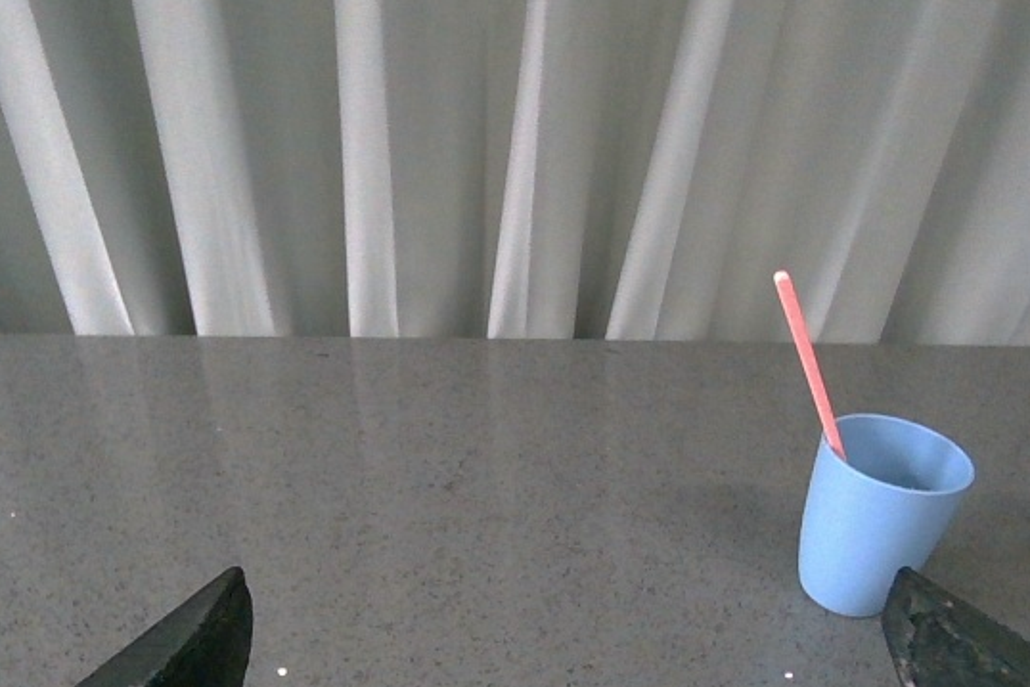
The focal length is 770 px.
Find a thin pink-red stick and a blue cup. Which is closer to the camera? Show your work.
Thin pink-red stick: pixel (783, 282), depth ≈ 35.0 cm
Blue cup: pixel (877, 511), depth ≈ 39.2 cm
Compare the depths: 35.0 < 39.2
Closer: thin pink-red stick
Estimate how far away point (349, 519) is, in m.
0.508
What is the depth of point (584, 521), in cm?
51.4
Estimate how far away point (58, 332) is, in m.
0.775
